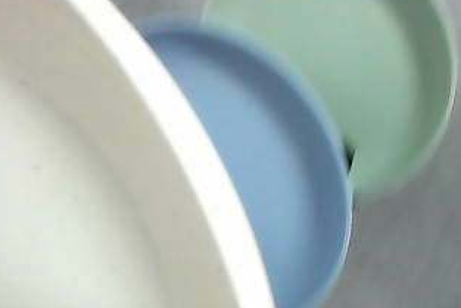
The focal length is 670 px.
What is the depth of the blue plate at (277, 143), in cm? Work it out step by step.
Actual size ≈ 15.3 cm
Edge pixels: (213, 27), (334, 278)
Size in the image = sqrt((334 - 213)^2 + (278 - 27)^2) = 279 px
Distance = focal length * actual size / size in the image = 670 * 15.3 / 279 = 36.7 cm
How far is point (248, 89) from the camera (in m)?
0.379
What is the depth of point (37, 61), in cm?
13.9
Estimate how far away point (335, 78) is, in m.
0.496
